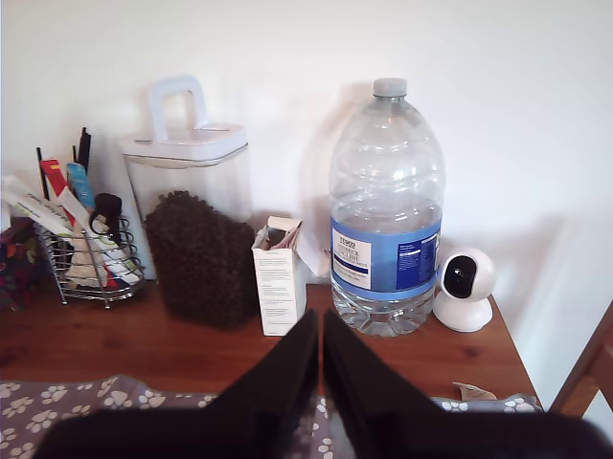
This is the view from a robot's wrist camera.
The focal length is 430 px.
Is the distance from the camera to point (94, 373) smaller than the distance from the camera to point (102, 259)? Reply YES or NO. YES
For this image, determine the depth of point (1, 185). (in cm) Somewhere near 63.0 cm.
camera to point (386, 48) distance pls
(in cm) Somewhere near 57.0 cm.
